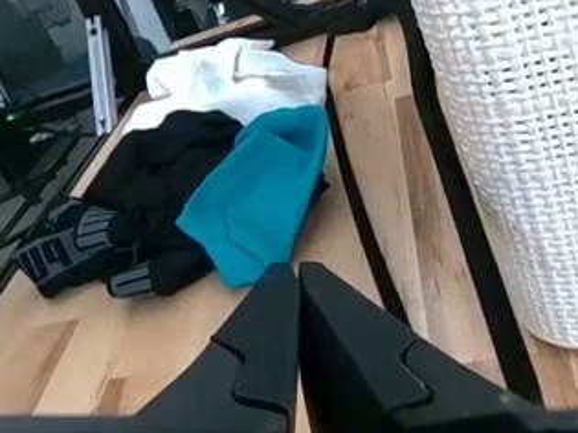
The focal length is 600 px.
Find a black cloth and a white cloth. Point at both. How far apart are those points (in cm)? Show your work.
Black cloth: pixel (127, 248), depth ≈ 39.2 cm
White cloth: pixel (232, 77), depth ≈ 55.7 cm
Difference in the image plane ≈ 15.6 cm
Depth difference = 55.7 - 39.2 = 16.5 cm
Distance = √(difference in the image plane² + depth difference²) = √(15.6² + 16.5²) = 22.7 cm
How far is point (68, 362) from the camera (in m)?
0.37
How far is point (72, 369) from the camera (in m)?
0.36
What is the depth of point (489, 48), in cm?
17.1
